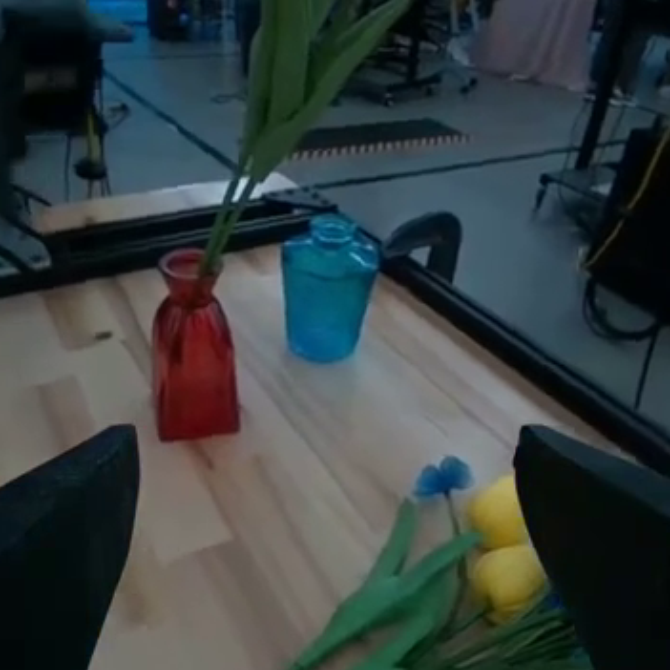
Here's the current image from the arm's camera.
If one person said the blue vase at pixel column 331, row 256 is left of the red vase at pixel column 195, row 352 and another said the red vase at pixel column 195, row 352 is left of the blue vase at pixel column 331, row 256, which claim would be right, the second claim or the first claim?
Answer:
the second claim
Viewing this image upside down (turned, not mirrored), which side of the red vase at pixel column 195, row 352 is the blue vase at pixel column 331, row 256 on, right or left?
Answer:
left
